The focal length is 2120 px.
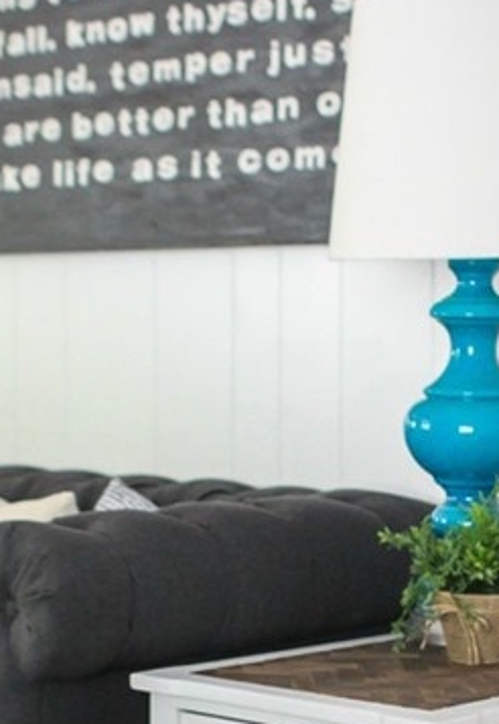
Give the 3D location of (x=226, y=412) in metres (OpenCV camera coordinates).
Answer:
(-0.04, 0.08, 3.39)

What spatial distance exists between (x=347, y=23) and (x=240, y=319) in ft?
1.63

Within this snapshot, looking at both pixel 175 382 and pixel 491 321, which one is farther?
pixel 175 382

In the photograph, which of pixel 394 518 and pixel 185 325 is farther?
pixel 185 325

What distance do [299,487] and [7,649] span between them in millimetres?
865

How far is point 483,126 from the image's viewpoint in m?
2.53

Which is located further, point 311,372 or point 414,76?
point 311,372

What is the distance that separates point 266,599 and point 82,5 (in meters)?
1.37

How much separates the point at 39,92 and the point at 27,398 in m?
0.53

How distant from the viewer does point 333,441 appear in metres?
3.23

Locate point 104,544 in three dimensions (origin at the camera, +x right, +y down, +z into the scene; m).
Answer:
(-0.17, 0.21, 2.47)

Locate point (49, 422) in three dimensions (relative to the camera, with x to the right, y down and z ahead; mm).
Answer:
(-349, 106, 3704)

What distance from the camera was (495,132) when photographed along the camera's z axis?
2527 mm

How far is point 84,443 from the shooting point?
3.64 meters

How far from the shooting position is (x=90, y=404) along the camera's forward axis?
362 centimetres

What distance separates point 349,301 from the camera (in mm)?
3201

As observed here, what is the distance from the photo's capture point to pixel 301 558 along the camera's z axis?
8.78 feet

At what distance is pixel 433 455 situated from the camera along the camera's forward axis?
273 cm

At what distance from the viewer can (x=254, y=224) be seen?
3314 millimetres

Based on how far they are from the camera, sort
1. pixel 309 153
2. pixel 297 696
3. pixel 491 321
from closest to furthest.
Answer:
pixel 297 696 → pixel 491 321 → pixel 309 153

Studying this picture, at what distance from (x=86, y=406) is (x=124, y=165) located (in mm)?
419

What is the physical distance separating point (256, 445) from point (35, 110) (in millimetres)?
765

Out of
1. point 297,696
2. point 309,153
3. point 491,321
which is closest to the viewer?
point 297,696
